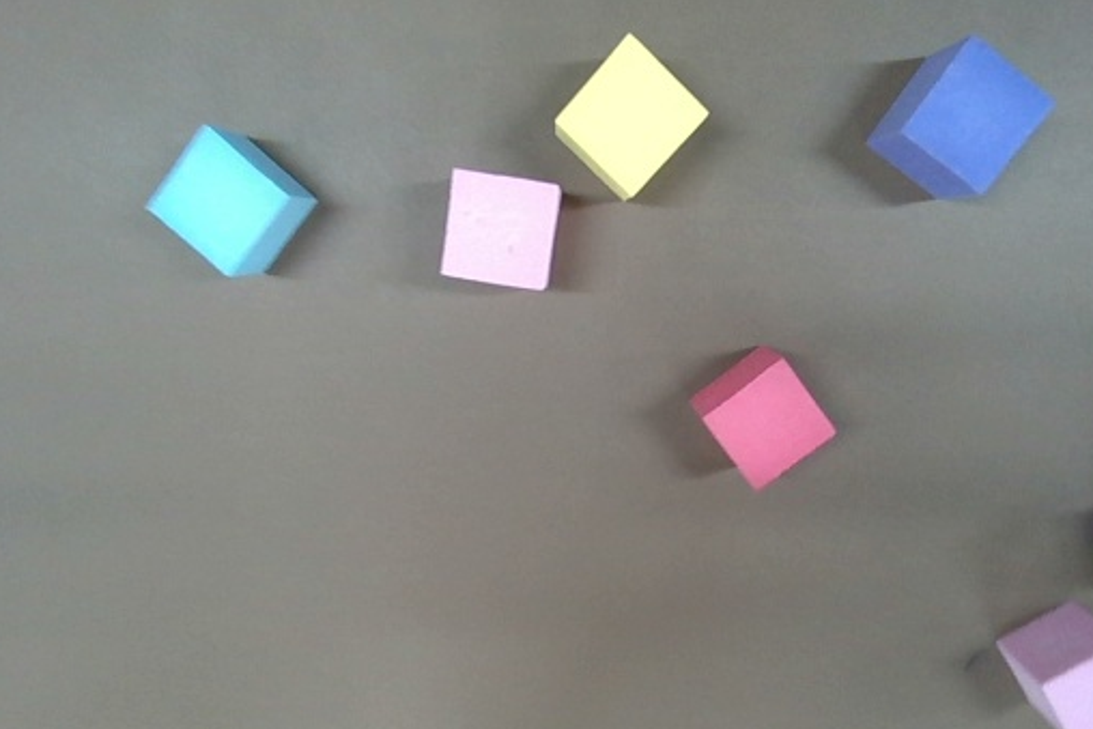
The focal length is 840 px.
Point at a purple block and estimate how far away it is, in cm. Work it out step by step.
Position in the image: (504, 220)
Opposite edges: (447, 222), (554, 237)
Apparent size = √((554 − 447)² + (237 − 222)²) = 108 px
Real size ≈ 6.1 cm
Distance from the camera = focal length × real size / apparent size = 840 × 6.1 / 108 = 47.4 cm
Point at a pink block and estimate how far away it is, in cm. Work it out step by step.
Position in the image: (758, 409)
Opposite edges: (729, 370), (795, 460)
Apparent size = √((795 − 729)² + (460 − 370)²) = 112 px
Real size ≈ 7.1 cm
Distance from the camera = focal length × real size / apparent size = 840 × 7.1 / 112 = 53.2 cm
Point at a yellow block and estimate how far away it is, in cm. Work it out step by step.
Position in the image: (633, 115)
Opposite edges: (585, 165), (669, 73)
Apparent size = √((669 − 585)² + (165 − 73)²) = 125 px
Real size ≈ 6.6 cm
Distance from the camera = focal length × real size / apparent size = 840 × 6.6 / 125 = 44.4 cm
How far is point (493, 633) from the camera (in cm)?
61.7
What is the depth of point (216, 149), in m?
0.47
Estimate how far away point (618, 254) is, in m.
0.54
